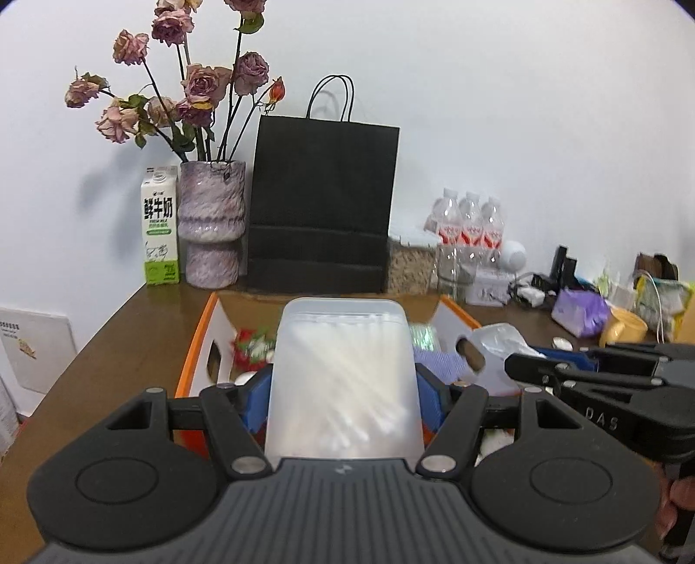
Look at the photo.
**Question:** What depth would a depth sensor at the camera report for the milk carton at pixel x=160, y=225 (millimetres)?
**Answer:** roughly 549 mm

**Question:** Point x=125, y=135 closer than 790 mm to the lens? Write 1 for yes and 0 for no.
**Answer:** 1

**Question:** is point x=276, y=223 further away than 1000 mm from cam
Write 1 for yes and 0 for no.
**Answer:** 0

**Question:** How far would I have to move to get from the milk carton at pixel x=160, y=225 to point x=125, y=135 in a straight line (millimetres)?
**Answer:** roughly 200 mm

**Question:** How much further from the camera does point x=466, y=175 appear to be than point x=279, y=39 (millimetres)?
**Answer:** roughly 166 mm

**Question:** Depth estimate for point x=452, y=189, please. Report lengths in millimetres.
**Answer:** roughly 701 mm

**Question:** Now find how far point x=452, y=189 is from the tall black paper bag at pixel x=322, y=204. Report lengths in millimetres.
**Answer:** roughly 329 mm

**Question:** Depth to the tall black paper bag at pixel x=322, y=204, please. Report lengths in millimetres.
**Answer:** roughly 571 mm

